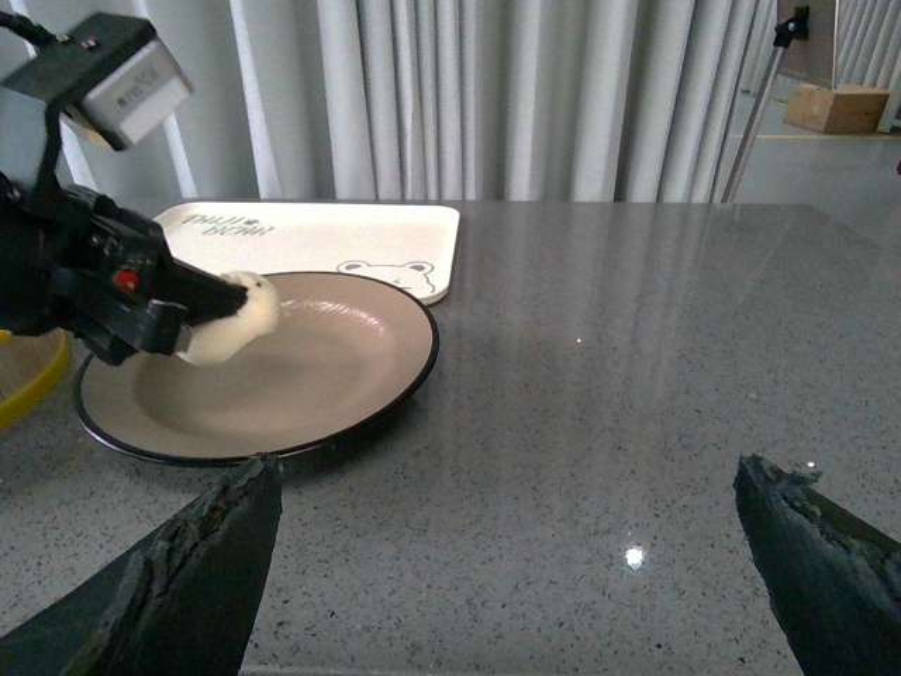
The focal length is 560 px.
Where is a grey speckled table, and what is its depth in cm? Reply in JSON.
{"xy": [634, 354], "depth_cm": 44.3}
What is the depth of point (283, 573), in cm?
27.0
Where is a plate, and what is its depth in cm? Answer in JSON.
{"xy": [339, 382], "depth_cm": 37.7}
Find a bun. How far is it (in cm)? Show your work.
Location: (232, 324)
Edge pixels: (207, 365), (263, 276)
Size in pixels = sqrt((263 - 207)^2 + (365 - 276)^2) = 105 px
Actual size: about 6.3 cm
Depth = focal length * actual size / size in pixels = 560 * 6.3 / 105 = 33.6 cm
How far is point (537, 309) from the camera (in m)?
0.513
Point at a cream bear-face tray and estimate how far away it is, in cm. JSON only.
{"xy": [325, 233], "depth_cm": 67.5}
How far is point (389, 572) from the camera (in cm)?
27.0
